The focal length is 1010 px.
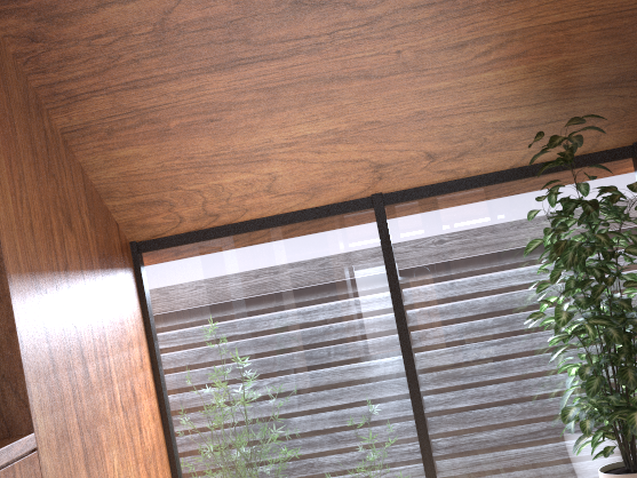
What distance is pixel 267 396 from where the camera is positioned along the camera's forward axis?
4.78m

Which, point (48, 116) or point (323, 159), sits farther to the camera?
point (323, 159)

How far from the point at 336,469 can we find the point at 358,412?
0.29m

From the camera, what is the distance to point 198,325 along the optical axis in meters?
4.82

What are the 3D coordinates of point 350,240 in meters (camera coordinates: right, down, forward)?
(0.15, 0.01, 4.76)

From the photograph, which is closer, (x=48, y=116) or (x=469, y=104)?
(x=48, y=116)

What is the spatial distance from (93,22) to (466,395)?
7.79ft

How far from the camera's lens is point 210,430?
4.80 m

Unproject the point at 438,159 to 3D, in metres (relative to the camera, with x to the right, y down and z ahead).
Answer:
(0.53, -0.35, 4.56)

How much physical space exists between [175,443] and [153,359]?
0.41 meters

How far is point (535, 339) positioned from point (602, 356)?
440 mm

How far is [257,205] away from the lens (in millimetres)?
4688

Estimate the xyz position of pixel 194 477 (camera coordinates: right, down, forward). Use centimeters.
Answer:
(-59, 114, 481)

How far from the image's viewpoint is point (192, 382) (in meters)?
4.81

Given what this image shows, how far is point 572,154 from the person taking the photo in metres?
4.06

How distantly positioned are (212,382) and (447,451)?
1137mm

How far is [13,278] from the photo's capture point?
3285mm

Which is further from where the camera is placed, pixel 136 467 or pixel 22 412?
pixel 136 467

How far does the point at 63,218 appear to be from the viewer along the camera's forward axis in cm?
391

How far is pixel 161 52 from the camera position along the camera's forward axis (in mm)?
3777

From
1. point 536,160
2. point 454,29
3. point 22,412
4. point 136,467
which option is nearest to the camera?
point 22,412

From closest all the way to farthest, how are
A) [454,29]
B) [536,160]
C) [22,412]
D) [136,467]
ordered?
1. [22,412]
2. [454,29]
3. [136,467]
4. [536,160]

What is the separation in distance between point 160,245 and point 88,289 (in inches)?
31.3
